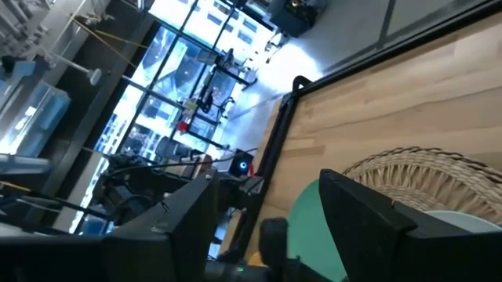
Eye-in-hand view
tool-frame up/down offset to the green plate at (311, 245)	Down 29.8 centimeters
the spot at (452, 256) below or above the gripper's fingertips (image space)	Below
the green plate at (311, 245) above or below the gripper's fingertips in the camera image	Below
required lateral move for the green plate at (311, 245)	Right
